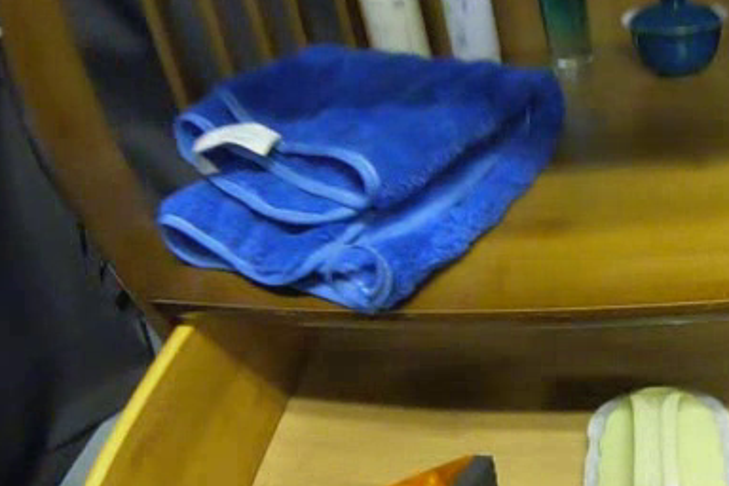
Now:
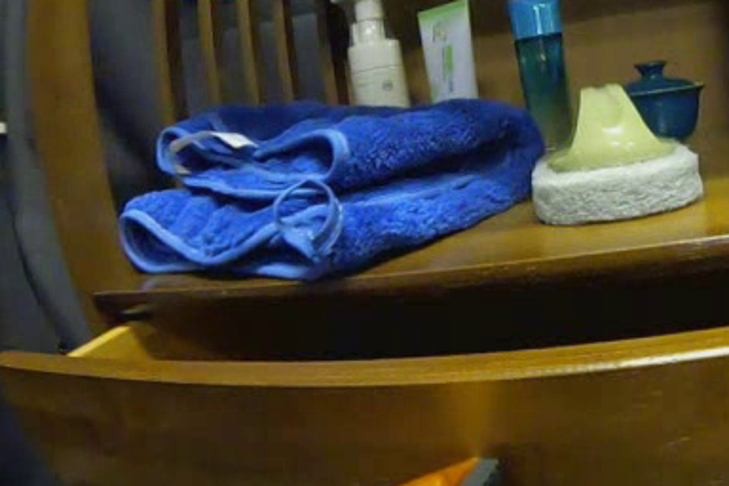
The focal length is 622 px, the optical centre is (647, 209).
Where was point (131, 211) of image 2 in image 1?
[168, 216]
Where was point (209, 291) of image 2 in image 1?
[264, 309]
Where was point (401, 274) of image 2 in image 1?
[445, 310]
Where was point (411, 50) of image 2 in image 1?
out of view
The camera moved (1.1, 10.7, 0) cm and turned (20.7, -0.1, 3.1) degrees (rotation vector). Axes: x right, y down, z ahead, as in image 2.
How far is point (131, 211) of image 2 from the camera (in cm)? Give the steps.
Match in image 1: (168, 216)
Lens distortion: too large to triangulate
Estimated depth ≈ 23.2 cm
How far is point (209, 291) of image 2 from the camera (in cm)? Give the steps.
Match in image 1: (264, 309)
Lens distortion: too large to triangulate
Estimated depth ≈ 21.0 cm
